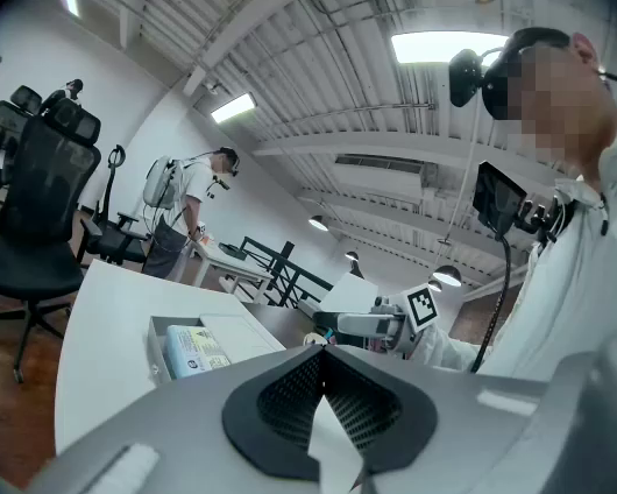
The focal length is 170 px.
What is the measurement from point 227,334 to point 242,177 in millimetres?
4251

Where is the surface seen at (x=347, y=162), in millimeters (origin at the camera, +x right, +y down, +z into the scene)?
(617, -1372, 2689)

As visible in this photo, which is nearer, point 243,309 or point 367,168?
point 243,309

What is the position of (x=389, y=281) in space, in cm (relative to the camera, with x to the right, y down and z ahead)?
(229.2, 94.8, 461.5)

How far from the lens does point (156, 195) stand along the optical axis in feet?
3.67

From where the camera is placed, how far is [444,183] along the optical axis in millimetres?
2146

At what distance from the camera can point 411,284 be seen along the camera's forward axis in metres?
4.34

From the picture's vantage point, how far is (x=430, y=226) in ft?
9.71

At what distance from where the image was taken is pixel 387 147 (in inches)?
77.02

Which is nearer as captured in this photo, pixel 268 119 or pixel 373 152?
pixel 373 152

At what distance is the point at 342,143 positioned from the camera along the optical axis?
2.40 meters

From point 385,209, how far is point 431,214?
93.4cm

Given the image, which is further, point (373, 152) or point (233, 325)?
point (373, 152)

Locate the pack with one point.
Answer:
[196,348]

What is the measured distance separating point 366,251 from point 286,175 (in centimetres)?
314.9

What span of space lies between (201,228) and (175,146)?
2991mm

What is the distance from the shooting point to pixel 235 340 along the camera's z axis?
360 mm

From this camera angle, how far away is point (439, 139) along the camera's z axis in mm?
1593
